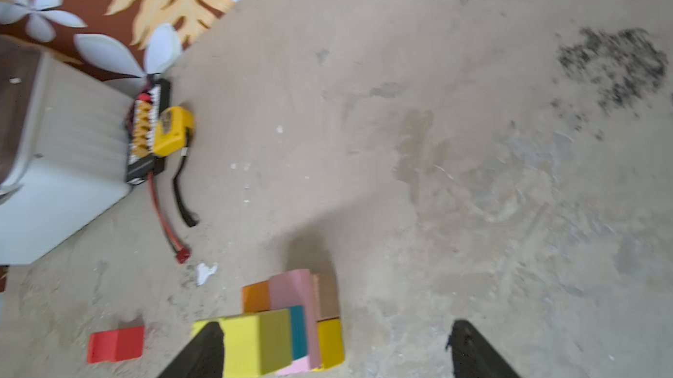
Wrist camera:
The along-axis distance from the fingertips to the tower @ (x=259, y=344) works out to 57 millimeters.
Lining the jaws up with the tower @ (x=259, y=344) requires a translation of 40 millimeters to the left and 83 millimeters down.
